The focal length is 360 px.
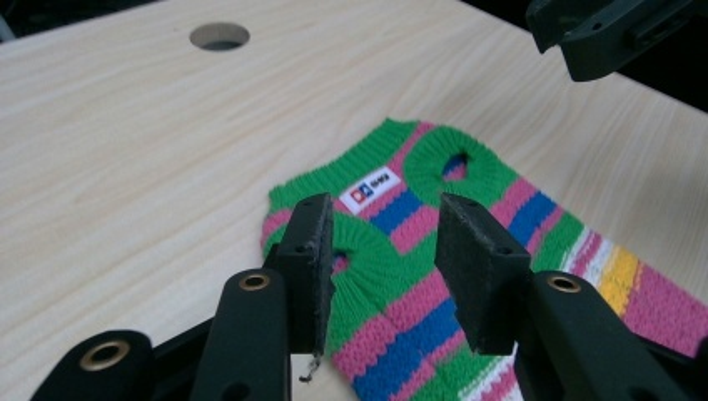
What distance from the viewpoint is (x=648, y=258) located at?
0.692 feet

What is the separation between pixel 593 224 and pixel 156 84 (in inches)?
12.28

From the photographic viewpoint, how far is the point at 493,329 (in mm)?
70

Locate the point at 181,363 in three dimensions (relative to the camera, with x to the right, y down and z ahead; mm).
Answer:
(-31, 30, 66)

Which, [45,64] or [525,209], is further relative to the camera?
[45,64]

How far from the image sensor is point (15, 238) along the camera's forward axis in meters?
0.180

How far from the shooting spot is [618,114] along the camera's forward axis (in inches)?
11.72

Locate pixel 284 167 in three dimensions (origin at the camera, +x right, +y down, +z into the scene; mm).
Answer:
(-43, -20, 226)

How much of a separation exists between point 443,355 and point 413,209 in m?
0.079

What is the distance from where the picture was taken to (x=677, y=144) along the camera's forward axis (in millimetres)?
280

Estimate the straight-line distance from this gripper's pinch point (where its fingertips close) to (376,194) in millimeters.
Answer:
97

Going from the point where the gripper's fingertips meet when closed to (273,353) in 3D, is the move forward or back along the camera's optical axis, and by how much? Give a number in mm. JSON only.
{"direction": "back", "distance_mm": 61}

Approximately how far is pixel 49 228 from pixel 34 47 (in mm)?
180

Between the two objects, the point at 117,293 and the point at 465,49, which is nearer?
the point at 117,293

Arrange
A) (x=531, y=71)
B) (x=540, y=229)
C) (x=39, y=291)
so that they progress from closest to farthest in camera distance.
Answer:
(x=39, y=291) < (x=540, y=229) < (x=531, y=71)

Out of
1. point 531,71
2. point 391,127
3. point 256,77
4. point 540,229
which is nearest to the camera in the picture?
point 540,229

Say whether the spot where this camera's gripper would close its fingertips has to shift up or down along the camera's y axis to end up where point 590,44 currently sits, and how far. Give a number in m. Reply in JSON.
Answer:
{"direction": "up", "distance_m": 0.065}

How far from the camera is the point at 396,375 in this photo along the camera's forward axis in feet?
0.496

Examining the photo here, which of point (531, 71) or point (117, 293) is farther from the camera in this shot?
point (531, 71)

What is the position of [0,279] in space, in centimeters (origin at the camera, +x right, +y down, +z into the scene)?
(-16.3, 3.7, 16.7)

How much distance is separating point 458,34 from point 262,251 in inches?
11.48

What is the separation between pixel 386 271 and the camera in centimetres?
17.9

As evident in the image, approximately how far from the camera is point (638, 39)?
0.130 meters

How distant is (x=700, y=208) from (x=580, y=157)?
3.13 inches

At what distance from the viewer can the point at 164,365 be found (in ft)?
0.211

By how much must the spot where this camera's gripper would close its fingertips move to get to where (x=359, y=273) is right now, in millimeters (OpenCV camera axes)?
(-7, 28, 64)

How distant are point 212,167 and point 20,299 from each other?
0.108 m
